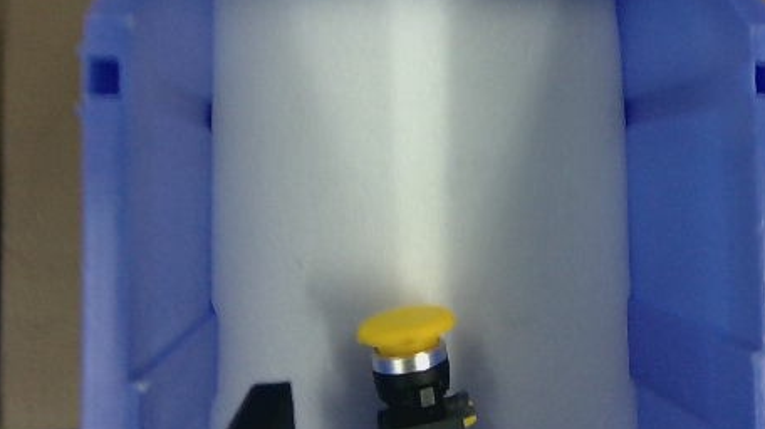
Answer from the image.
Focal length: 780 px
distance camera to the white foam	0.327m
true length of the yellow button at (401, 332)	0.034m
